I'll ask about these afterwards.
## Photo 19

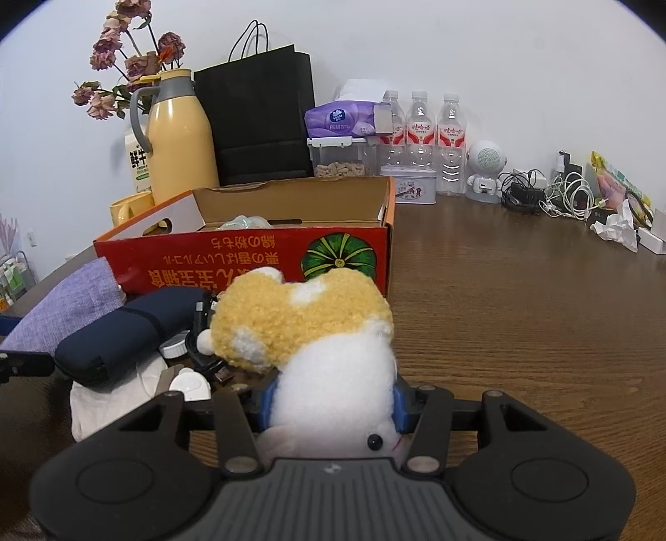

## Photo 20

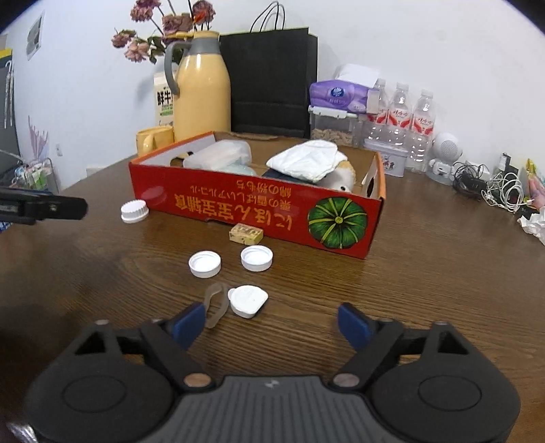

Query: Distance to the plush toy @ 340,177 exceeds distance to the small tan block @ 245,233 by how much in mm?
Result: 49
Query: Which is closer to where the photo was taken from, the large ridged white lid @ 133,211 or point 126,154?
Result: large ridged white lid @ 133,211
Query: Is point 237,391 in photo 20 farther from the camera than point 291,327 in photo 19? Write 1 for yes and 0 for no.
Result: 0
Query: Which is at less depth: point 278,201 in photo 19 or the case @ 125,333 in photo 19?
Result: case @ 125,333 in photo 19
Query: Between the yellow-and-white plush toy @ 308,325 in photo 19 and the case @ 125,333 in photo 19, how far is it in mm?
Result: 137
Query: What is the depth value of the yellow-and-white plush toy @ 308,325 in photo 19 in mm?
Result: 133
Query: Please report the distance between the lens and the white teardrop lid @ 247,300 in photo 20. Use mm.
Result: 193
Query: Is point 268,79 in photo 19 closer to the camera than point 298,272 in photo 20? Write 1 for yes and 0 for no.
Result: 0
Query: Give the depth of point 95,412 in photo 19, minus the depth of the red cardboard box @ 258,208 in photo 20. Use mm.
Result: -120
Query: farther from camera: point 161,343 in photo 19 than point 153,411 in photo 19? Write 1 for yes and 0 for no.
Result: 1
